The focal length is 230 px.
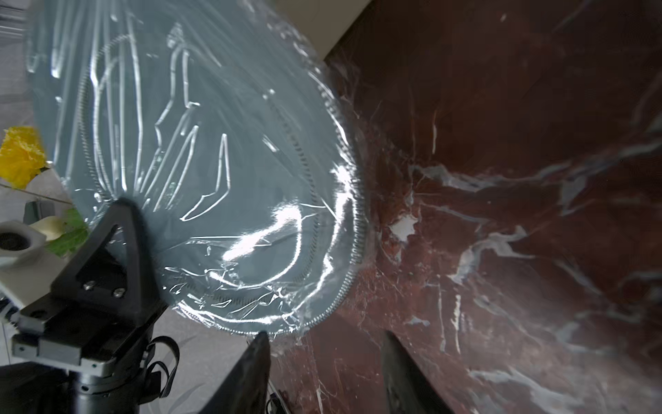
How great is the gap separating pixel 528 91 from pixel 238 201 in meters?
0.142

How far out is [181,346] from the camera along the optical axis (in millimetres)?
593

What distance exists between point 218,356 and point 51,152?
653 millimetres

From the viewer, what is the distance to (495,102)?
98 mm

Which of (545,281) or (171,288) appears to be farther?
(171,288)

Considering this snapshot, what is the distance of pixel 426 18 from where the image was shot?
11.7 cm

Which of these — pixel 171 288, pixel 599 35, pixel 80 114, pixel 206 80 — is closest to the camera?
pixel 599 35

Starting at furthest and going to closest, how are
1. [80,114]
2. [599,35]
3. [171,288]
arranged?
[171,288], [80,114], [599,35]

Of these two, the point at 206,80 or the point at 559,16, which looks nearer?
the point at 559,16

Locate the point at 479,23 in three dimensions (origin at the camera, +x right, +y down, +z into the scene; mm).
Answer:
(67, -73, 99)

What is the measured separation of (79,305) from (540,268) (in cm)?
28.5

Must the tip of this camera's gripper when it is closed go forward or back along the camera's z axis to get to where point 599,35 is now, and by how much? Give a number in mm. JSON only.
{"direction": "back", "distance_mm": 22}

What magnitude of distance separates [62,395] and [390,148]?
0.326 metres

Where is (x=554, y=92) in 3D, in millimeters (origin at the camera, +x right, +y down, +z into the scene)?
(83, -39, 83)

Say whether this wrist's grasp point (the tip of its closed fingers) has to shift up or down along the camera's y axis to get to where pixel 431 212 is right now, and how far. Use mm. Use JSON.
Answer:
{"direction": "up", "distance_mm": 49}

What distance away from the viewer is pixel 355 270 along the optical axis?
126 mm

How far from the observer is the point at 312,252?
13.4cm

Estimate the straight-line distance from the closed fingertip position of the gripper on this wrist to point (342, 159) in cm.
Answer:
7.1

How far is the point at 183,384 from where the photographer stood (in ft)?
1.957

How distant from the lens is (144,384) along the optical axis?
229 mm

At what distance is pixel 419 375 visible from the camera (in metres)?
0.070

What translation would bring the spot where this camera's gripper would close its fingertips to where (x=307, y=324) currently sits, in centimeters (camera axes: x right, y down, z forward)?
(-1.1, 2.1, 5.8)

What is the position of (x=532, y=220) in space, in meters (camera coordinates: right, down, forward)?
(0.084, 0.005, 0.093)

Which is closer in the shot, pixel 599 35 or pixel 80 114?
pixel 599 35

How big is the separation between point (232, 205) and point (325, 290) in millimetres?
73

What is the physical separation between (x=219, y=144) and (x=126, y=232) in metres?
0.116

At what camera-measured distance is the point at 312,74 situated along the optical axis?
0.088m
